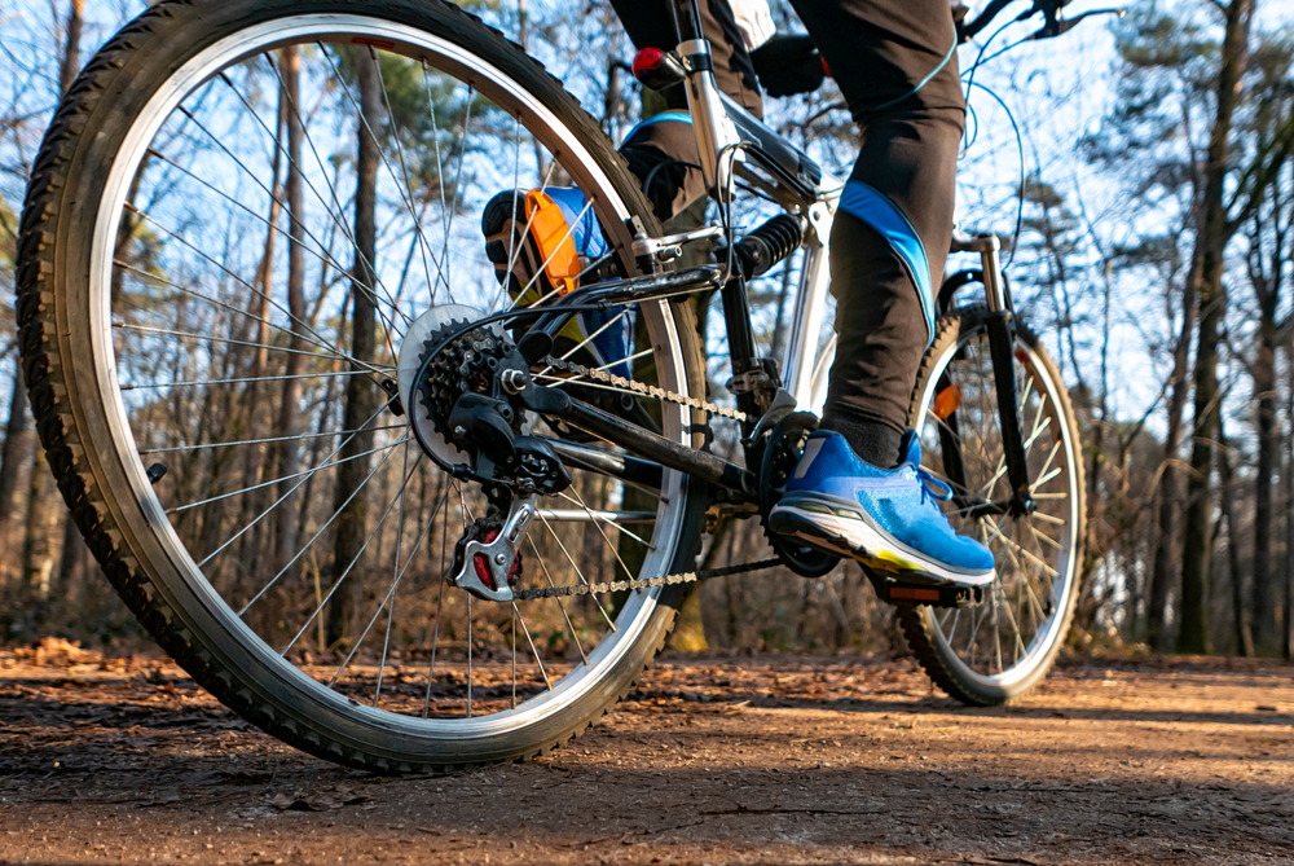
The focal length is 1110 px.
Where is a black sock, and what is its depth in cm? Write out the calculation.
Position in the image: (868, 439)
Edges: (826, 417), (902, 458)
Size in the image = √((902 - 826)² + (458 - 417)²) = 86 px
Actual size ≈ 9.1 cm
Depth = focal length · actual size / size in the image = 1110 · 9.1 / 86 = 117.5 cm
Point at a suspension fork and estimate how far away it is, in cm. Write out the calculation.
Position in the image: (1004, 369)
Edges: (986, 234), (1022, 511)
Size in the image = √((1022 - 986)² + (511 - 234)²) = 279 px
Actual size ≈ 41.3 cm
Depth = focal length · actual size / size in the image = 1110 · 41.3 / 279 = 164.3 cm
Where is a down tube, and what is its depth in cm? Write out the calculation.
Position in the image: (810, 306)
Edges: (797, 409), (823, 202)
Size in the image = √((823 - 797)² + (409 - 202)²) = 209 px
Actual size ≈ 25.6 cm
Depth = focal length · actual size / size in the image = 1110 · 25.6 / 209 = 136.0 cm
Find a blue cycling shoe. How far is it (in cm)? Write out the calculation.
Position in the image: (877, 513)
Edges: (792, 474), (991, 567)
Size in the image = √((991 - 792)² + (567 - 474)²) = 220 px
Actual size ≈ 22.4 cm
Depth = focal length · actual size / size in the image = 1110 · 22.4 / 220 = 113.0 cm
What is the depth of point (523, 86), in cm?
108.4
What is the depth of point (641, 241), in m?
1.158
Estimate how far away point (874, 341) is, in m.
1.162
